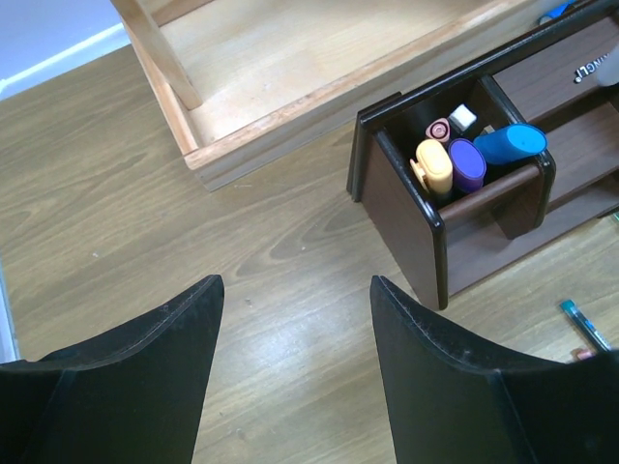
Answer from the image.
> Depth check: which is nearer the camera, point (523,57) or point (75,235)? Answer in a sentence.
Point (523,57) and point (75,235) differ in depth, and the closer of them is point (523,57).
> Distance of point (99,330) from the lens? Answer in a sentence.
The z-distance from the camera to point (99,330) is 35.6 centimeters.
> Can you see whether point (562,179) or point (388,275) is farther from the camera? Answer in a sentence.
Depth comparison of point (562,179) and point (388,275): the farther is point (388,275).
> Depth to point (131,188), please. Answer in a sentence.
The distance between the lens and point (131,188) is 39.3 centimeters.
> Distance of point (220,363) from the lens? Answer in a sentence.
The z-distance from the camera to point (220,363) is 33.6 centimeters.
